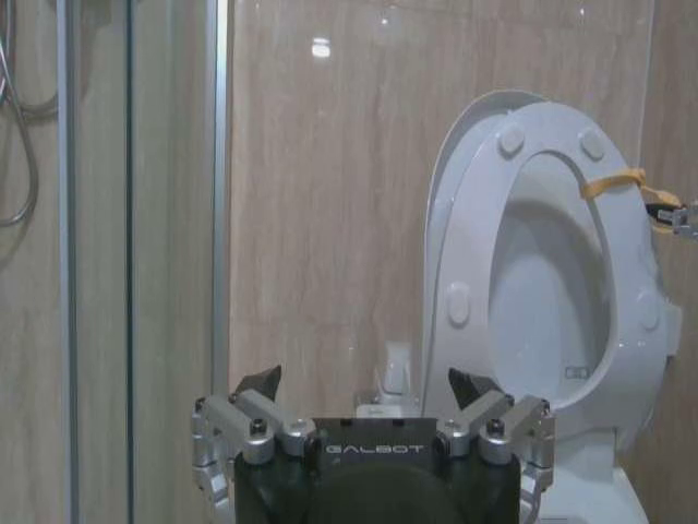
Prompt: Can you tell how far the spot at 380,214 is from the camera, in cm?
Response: 85.8 cm.

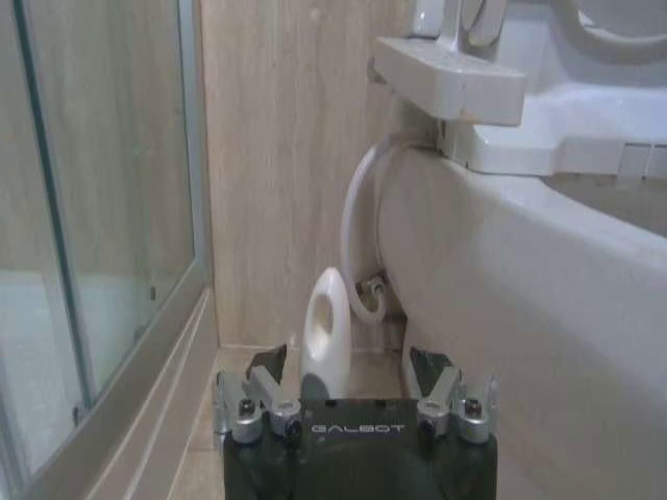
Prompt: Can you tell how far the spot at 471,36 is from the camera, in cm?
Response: 39.6 cm.

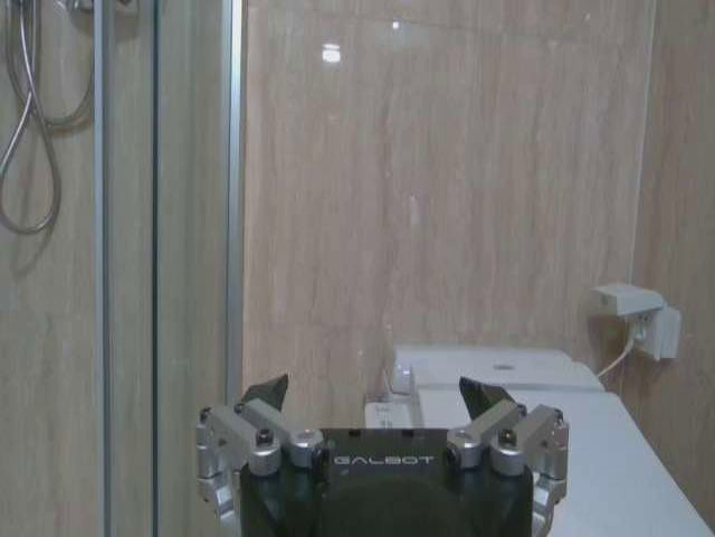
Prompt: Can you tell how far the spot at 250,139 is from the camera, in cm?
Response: 86.8 cm.

